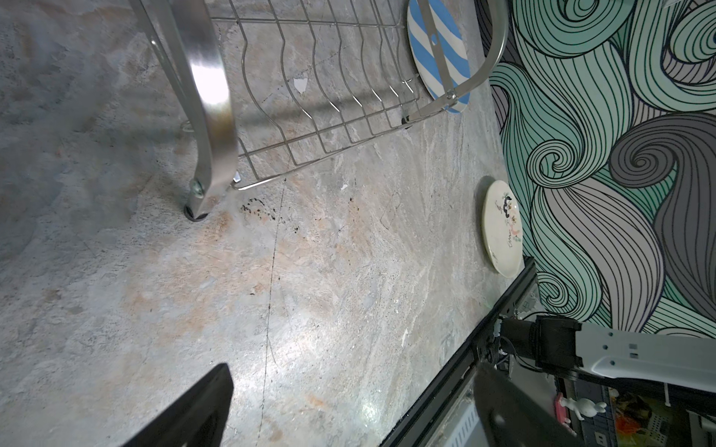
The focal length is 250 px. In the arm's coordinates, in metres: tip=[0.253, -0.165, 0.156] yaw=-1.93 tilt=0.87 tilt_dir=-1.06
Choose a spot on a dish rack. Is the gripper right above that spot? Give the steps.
Dish rack: pixel (317, 101)
Going straight down, the gripper lands at: (241, 317)
Gap right in the image ≈ 0.065 m
Gap up in the image ≈ 0.213 m
Image right, in the arm's axes = (cos(yaw), sin(yaw)) = (cos(-1.93), sin(-1.93)) = (-0.352, -0.936)
Image up, in the arm's axes = (-sin(yaw), cos(yaw)) = (0.936, -0.352)
Move = gap right · image right + gap up · image up = 0.065 · (-0.352, -0.936) + 0.213 · (0.936, -0.352) = (0.176, -0.136) m
Goal = tip + move = (0.253, -0.165) + (0.176, -0.136) = (0.429, -0.301) m
Length of the move = √(0.176² + (-0.136)²) = 0.222 m
Lined up (within 0.02 m)? 0.222 ≥ 0.02, so no
